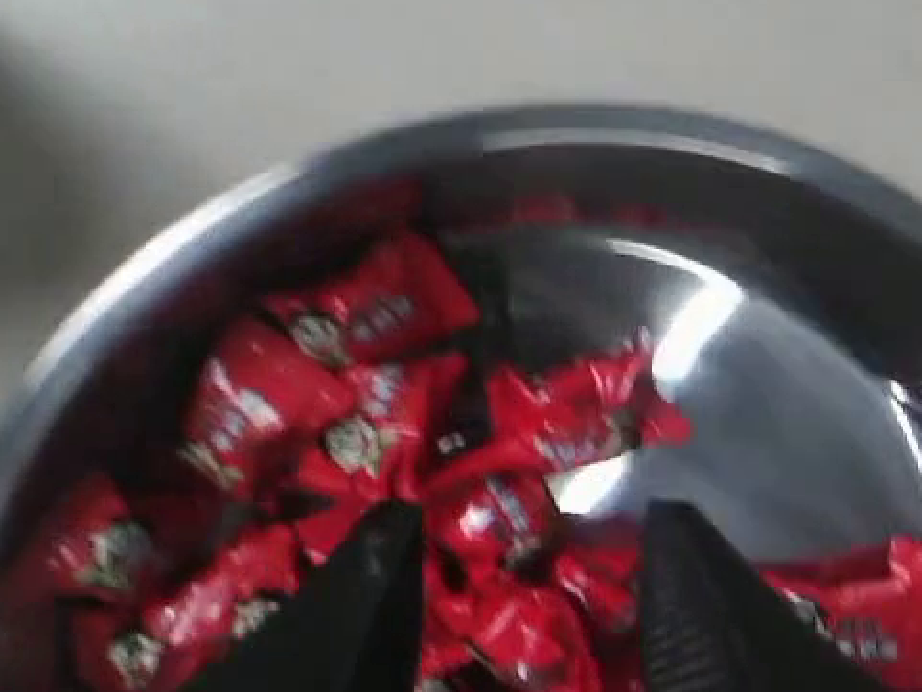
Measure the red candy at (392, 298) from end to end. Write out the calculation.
Actual size ≈ 3.4 cm
Edges: (299, 344), (449, 271)
Apparent size = √((449 - 299)² + (344 - 271)²) = 167 px
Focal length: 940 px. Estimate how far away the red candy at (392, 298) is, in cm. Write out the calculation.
Depth = focal length · actual size / apparent size = 940 · 3.4 / 167 = 19.1 cm
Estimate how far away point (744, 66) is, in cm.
21.1
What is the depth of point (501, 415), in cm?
19.7
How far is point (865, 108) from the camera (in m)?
0.21
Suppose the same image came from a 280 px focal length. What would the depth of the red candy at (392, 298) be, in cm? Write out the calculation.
Depth = focal length · actual size / apparent size = 280 · 3.4 / 167 = 5.7 cm
